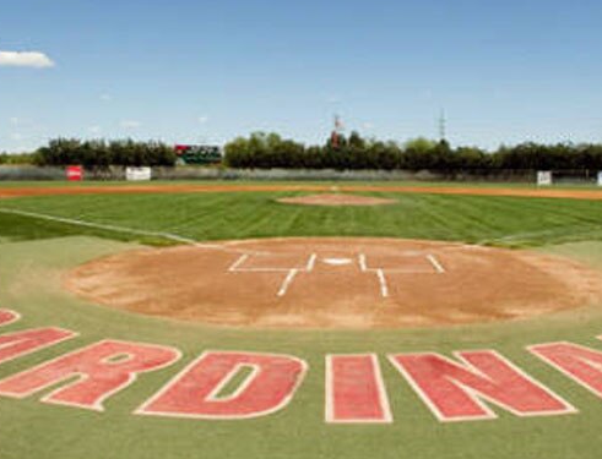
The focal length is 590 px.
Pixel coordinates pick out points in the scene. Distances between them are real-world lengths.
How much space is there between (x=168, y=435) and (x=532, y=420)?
12.7 feet

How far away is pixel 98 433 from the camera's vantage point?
621 cm

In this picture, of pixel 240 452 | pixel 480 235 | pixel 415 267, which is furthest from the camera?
pixel 480 235

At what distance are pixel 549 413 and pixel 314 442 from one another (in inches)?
107

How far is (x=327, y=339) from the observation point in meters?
9.67

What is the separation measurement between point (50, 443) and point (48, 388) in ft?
5.75

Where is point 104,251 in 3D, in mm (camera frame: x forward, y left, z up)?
(19291, 6246, -705)

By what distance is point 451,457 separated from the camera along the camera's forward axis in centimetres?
556

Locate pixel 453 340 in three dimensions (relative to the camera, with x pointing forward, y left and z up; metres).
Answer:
(9.53, -2.49, -1.82)

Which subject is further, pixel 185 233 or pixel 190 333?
pixel 185 233

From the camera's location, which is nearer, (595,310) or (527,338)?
(527,338)

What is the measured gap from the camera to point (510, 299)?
40.9 feet

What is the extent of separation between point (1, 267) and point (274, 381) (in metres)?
11.2

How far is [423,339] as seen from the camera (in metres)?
9.64

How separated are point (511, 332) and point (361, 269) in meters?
6.10

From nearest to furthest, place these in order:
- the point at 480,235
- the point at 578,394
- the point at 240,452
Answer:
the point at 240,452
the point at 578,394
the point at 480,235

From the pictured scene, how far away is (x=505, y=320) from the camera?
35.4 feet

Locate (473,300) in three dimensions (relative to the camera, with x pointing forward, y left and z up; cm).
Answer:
(1236, -368, -151)

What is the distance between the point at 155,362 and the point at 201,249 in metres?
11.2

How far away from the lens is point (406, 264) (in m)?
16.5

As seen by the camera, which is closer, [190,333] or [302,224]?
[190,333]

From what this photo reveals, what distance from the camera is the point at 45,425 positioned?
644cm

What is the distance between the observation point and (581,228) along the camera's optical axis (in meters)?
25.8
